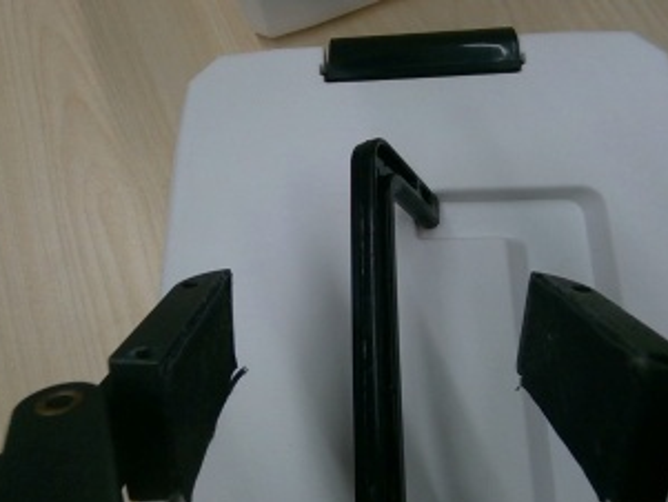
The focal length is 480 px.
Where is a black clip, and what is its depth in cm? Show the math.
Position in the image: (422, 54)
Edges: (324, 61), (519, 49)
Span in the image = sqrt((519 - 324)^2 + (61 - 49)^2) = 195 px
True span ≈ 6.8 cm
Depth = focal length * true span / span in the image = 480 * 6.8 / 195 = 16.7 cm
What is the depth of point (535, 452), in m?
0.135
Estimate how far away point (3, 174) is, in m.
0.205
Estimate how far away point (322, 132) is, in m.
0.167
